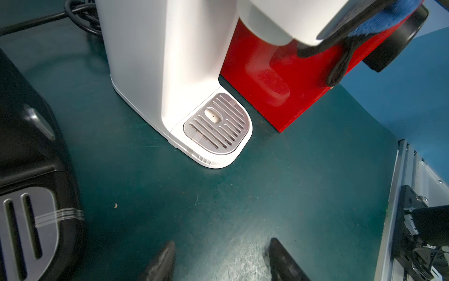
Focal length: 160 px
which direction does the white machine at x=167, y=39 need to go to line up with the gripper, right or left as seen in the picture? Right
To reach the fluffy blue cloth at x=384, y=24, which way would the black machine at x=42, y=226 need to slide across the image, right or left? Right
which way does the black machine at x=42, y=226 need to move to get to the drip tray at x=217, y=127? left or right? Right
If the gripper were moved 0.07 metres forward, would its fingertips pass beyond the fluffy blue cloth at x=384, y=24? Nope
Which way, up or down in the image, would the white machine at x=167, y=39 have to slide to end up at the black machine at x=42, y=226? Down
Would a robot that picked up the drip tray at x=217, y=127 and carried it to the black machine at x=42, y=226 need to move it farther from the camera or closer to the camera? Closer
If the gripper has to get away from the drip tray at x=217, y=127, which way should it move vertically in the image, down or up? Down
